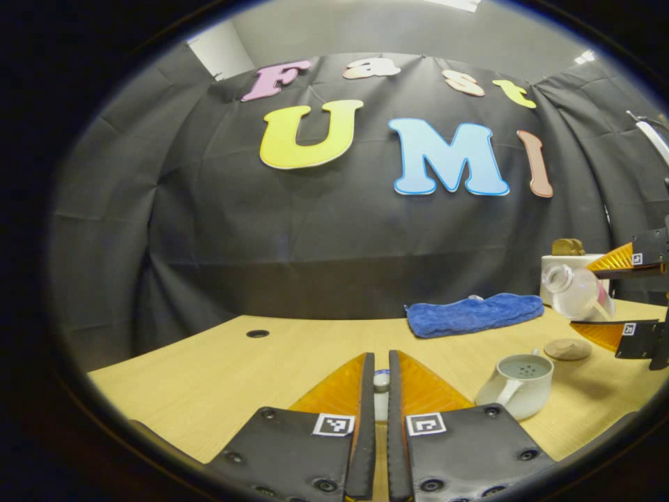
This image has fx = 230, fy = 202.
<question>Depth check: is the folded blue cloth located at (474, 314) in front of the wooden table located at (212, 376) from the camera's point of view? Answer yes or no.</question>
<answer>No</answer>
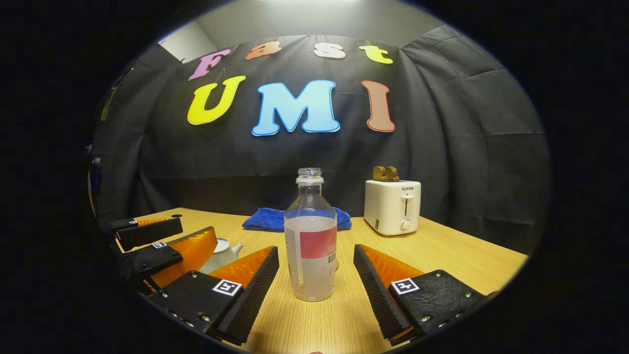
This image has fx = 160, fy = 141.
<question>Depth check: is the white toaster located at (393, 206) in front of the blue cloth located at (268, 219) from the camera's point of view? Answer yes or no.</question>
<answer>Yes</answer>
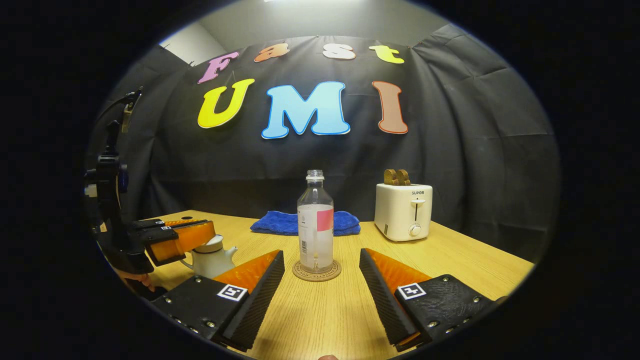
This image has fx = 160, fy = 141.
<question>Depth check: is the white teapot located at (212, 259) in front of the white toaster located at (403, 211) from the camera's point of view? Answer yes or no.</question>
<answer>Yes</answer>
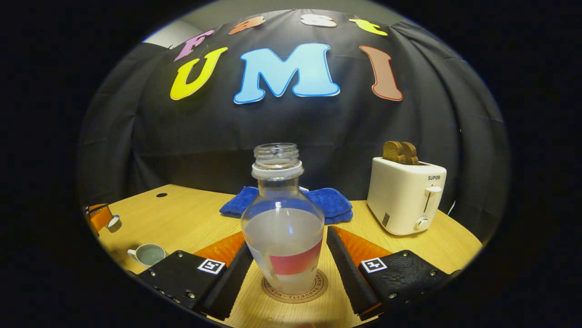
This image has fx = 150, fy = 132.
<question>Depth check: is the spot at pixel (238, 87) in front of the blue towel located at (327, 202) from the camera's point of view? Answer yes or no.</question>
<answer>No</answer>
